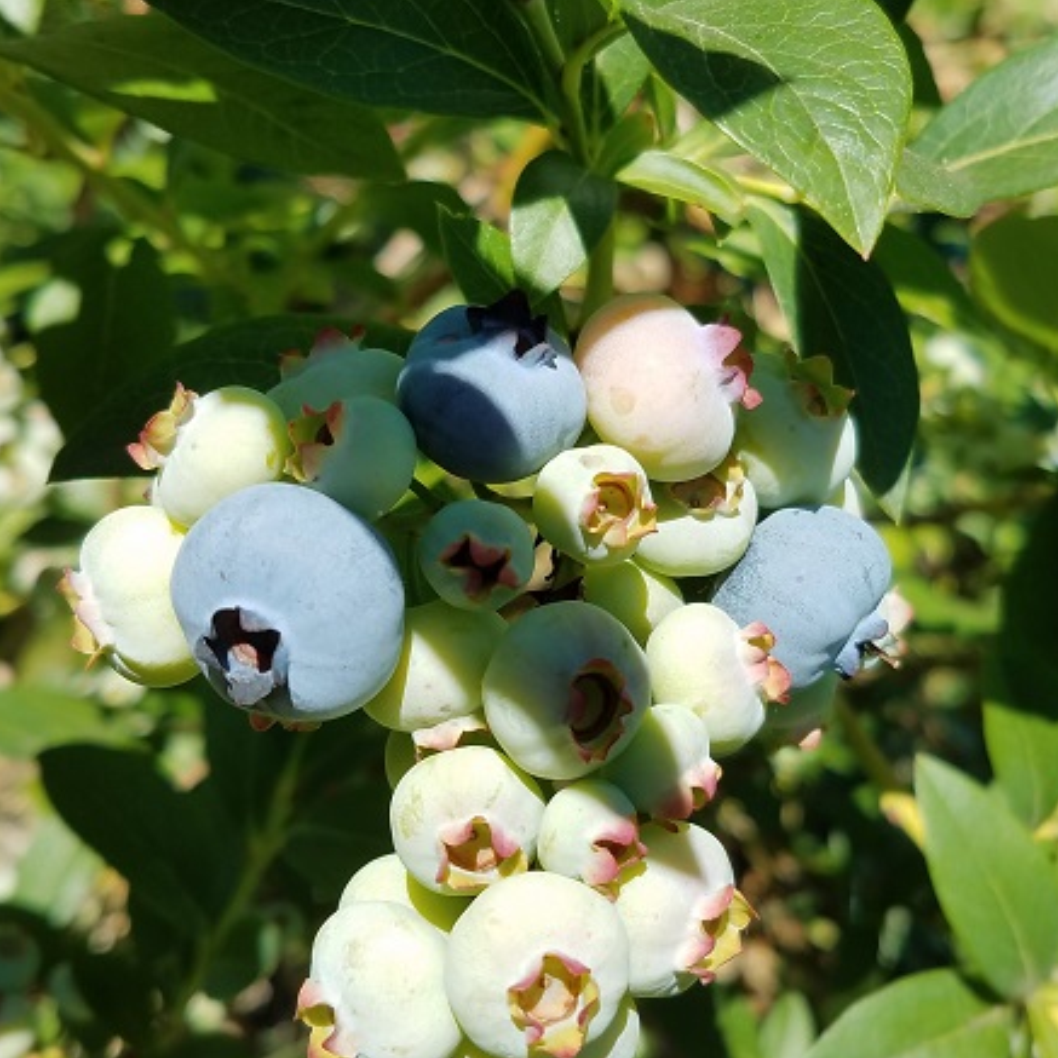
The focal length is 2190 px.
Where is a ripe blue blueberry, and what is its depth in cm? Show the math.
Position in the image: (289, 604)
Opposite edges: (214, 507), (366, 700)
Apparent size = sqrt((366 - 214)^2 + (700 - 507)^2) = 246 px
Actual size: about 1.6 cm
Depth = focal length * actual size / apparent size = 2190 * 1.6 / 246 = 14.2 cm
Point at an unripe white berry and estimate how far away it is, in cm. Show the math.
Position in the image: (538, 967)
Opposite edges: (492, 1051), (582, 884)
Apparent size = sqrt((582 - 492)^2 + (1051 - 884)^2) = 190 px
Actual size: about 1.3 cm
Depth = focal length * actual size / apparent size = 2190 * 1.3 / 190 = 15.0 cm
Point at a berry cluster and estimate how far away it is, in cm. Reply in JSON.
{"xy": [507, 657], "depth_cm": 14.8}
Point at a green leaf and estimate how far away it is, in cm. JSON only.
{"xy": [337, 6], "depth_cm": 16.3}
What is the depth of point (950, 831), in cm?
22.2
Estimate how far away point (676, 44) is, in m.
0.149
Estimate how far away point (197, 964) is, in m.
0.243
